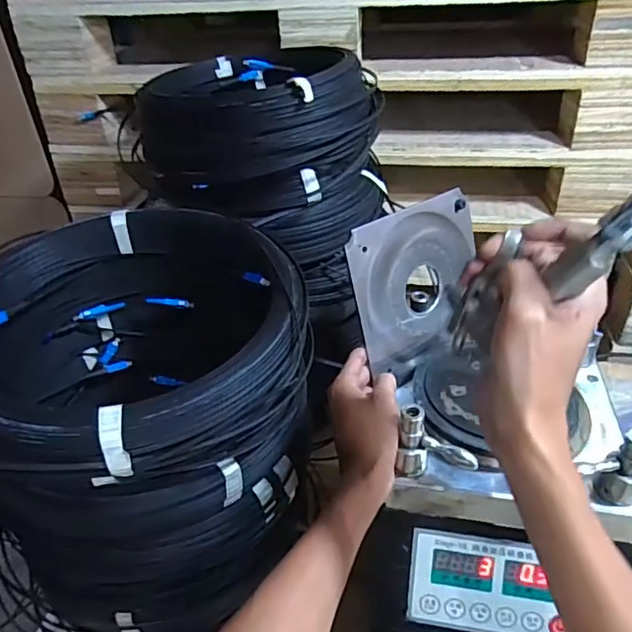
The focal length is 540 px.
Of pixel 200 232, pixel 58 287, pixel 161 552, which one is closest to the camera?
pixel 161 552

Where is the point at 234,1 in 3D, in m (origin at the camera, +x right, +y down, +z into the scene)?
(-0.134, -0.516, 0.888)

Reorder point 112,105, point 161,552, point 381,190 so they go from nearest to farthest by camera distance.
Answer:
1. point 161,552
2. point 381,190
3. point 112,105

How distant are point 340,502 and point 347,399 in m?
0.098

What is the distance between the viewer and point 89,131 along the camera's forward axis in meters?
1.019

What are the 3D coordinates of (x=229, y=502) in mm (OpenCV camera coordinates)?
(-73, 159, 460)

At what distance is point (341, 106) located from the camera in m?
0.660

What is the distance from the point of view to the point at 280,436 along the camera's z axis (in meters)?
0.487

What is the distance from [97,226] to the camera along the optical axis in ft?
1.868

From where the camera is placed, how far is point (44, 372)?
569 millimetres

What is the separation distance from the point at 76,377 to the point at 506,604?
49.7 cm

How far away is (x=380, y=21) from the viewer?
4.106ft

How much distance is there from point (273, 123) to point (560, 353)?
43.9cm

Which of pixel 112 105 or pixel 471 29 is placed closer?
pixel 112 105

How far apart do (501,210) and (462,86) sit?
23.6cm

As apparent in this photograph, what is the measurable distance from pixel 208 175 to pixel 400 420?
1.333ft

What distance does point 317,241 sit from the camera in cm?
70.2

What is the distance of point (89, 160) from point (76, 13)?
0.843 feet

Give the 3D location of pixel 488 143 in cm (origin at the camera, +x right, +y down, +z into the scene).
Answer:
(29.4, -29.4, 92.2)

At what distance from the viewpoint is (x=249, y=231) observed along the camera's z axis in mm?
539

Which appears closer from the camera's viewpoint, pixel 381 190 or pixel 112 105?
pixel 381 190

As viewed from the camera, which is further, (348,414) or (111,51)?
(111,51)

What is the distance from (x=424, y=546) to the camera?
48.7cm
